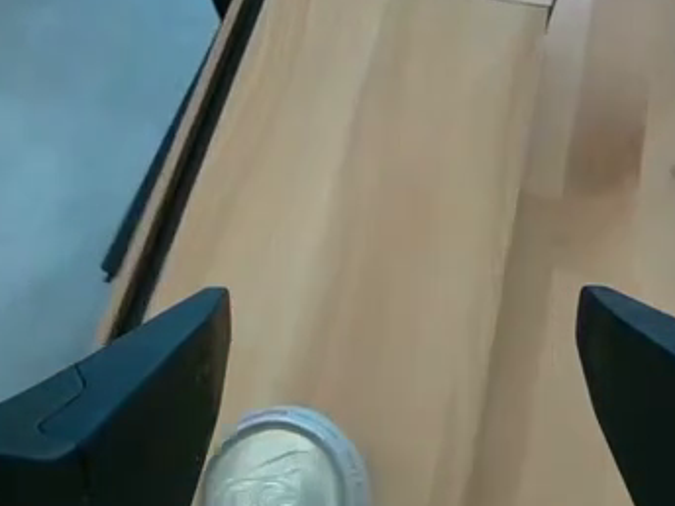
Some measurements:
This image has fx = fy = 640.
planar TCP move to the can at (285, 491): left 2.9 centimeters, then down 11.6 centimeters
